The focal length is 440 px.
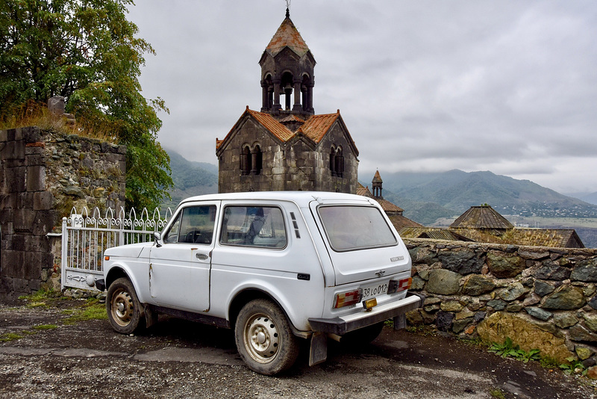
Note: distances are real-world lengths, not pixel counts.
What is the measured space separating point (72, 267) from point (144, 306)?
4013 mm

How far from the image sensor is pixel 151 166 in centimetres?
2119

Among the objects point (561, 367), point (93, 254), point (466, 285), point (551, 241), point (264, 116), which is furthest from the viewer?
point (264, 116)

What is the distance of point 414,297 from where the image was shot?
5012mm

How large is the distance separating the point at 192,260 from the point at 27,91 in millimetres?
19841

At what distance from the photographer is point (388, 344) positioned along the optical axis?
557 centimetres

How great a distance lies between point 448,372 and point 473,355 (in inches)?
29.8

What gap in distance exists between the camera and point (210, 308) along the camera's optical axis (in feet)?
16.0

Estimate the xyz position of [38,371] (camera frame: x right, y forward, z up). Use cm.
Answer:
(-272, 456, -180)

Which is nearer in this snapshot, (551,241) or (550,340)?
(550,340)

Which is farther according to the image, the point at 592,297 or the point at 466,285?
the point at 466,285

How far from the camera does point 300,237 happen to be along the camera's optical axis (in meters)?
4.22

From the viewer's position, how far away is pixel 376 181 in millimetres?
65562

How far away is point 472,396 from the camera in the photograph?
4.05 meters

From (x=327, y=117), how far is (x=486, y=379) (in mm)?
27594

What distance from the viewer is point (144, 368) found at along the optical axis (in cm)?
464

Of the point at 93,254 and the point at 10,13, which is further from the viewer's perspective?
the point at 10,13

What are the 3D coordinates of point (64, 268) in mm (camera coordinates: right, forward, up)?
(-4783, 8922, -1411)

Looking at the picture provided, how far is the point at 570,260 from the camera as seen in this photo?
5.02m

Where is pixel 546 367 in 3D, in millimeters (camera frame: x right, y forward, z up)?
(2745, 4828, -1862)

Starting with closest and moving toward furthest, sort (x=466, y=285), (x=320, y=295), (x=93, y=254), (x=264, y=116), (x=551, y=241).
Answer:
(x=320, y=295), (x=466, y=285), (x=93, y=254), (x=551, y=241), (x=264, y=116)

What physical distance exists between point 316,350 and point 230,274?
1224 mm

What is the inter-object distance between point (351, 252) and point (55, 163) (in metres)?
7.78
